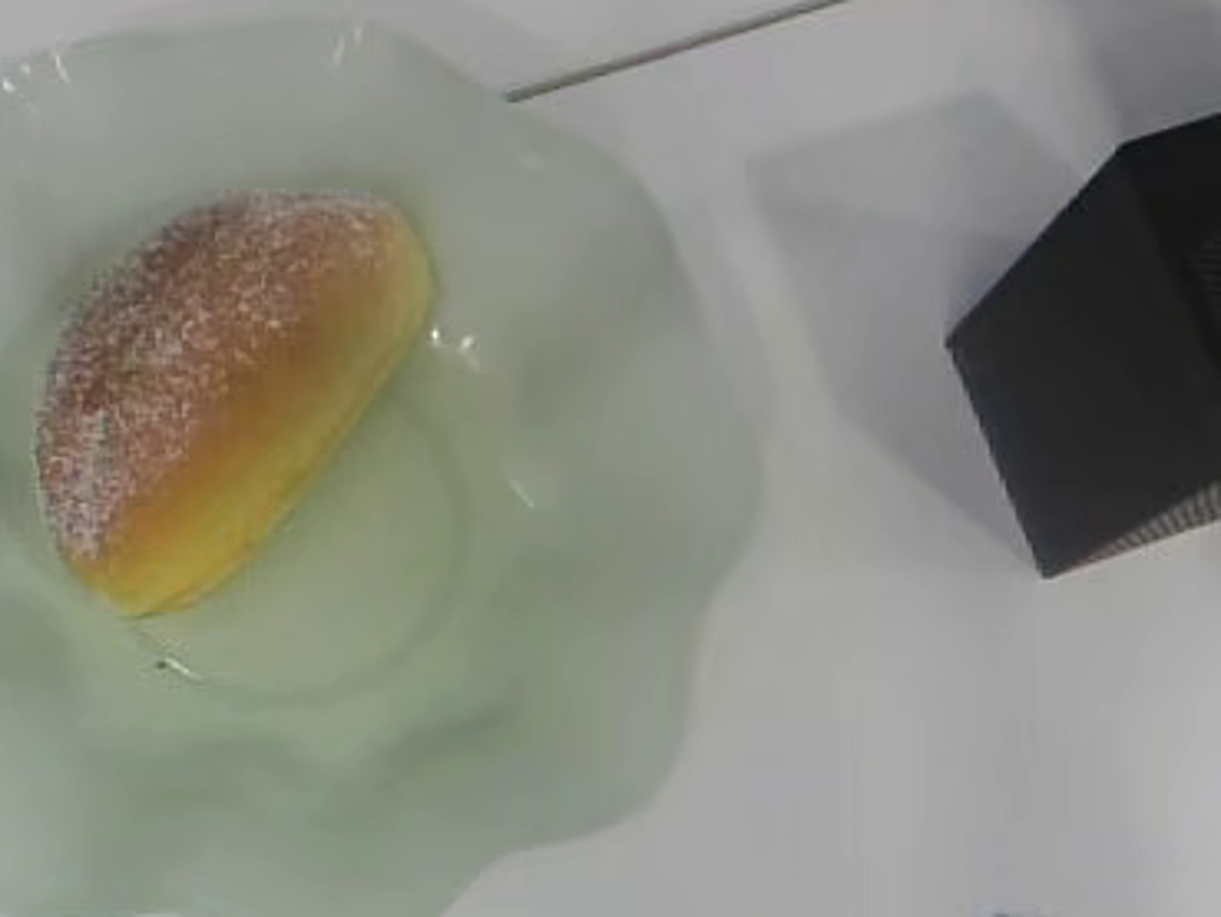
Prompt: If you measured both the sugar-dusted golden bread roll at column 236, row 349 and the plate at column 441, row 673, which would turn out narrower?
[A] the plate
[B] the sugar-dusted golden bread roll
Response: B

Prompt: For the sugar-dusted golden bread roll at column 236, row 349 to reach the plate at column 441, row 673, which vertical direction in the image does it need to move?
[A] up
[B] down
Response: B

Prompt: If the sugar-dusted golden bread roll at column 236, row 349 stays put, which way does the plate at column 441, row 673 go to reach it, right or left?
[A] left
[B] right
Response: A

